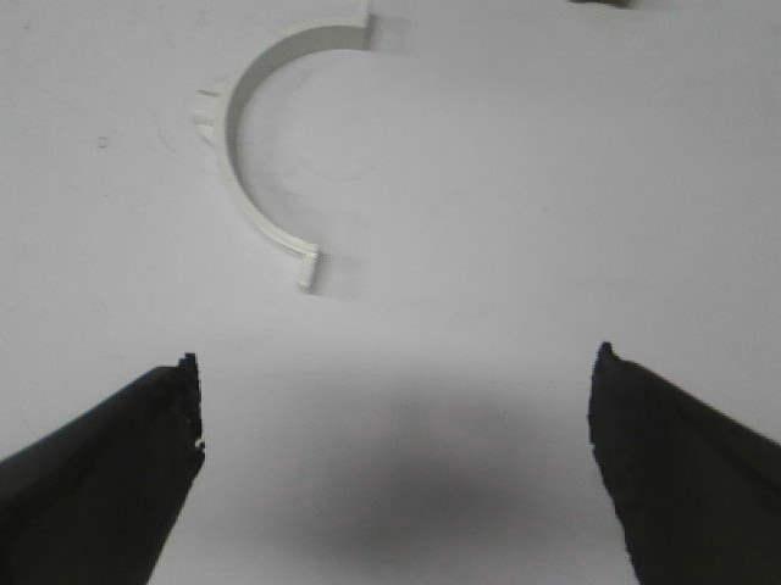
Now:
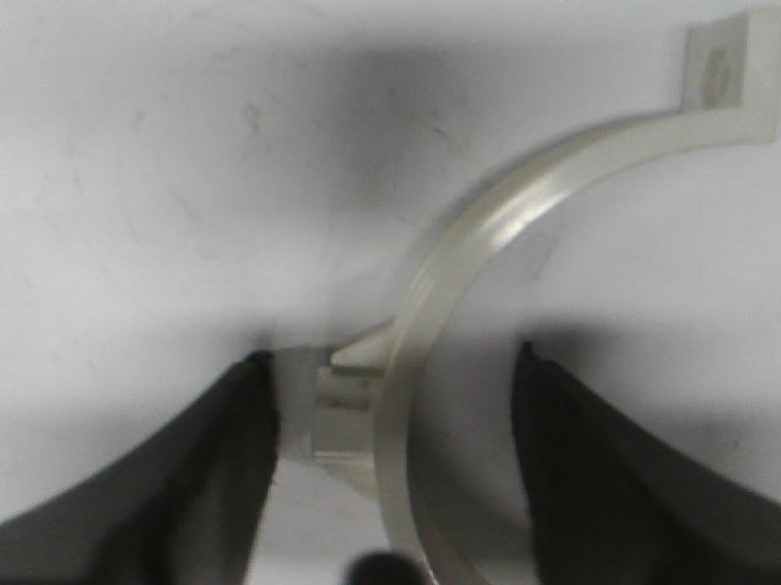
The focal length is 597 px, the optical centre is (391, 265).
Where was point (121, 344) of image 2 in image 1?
[133, 85]
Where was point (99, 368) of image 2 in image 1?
[122, 93]
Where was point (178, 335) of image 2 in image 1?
[156, 86]
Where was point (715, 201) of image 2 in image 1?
[366, 74]
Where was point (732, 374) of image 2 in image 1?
[368, 138]
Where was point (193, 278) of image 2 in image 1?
[168, 67]
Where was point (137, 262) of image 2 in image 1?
[149, 58]
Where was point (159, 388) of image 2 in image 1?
[142, 104]
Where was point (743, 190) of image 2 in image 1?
[377, 72]
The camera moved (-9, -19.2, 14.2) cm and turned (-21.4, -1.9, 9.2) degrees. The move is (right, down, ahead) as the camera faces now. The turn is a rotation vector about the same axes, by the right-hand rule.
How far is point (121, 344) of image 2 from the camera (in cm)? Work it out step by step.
In image 1: (133, 85)
Lens distortion: small
With the camera's turn undone = (133, 85) rotated by (21.4, 1.9, -9.2) degrees = (58, -142)
Parallax in y = -142 − 344 = -486 px
Pixels from centre = -142 − 265 = -407 px
Depth = (focal length × move down − pixels from centre × move ahead) / parallax = (597 × (-19.2) − (-407) × 14.2) / (-486) = (-11462.4 − (-5779.4)) / (-486) = -5683 / (-486) = 11.7 cm
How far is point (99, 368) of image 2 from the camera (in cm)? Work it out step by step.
In image 1: (122, 93)
Lens distortion: small
With the camera's turn undone = (122, 93) rotated by (21.4, 1.9, -9.2) degrees = (50, -128)
Parallax in y = -128 − 368 = -496 px
Pixels from centre = -128 − 265 = -393 px
Depth = (focal length × move down − pixels from centre × move ahead) / parallax = (597 × (-19.2) − (-393) × 14.2) / (-496) = (-11462.4 − (-5580.6)) / (-496) = -5881.8 / (-496) = 11.9 cm
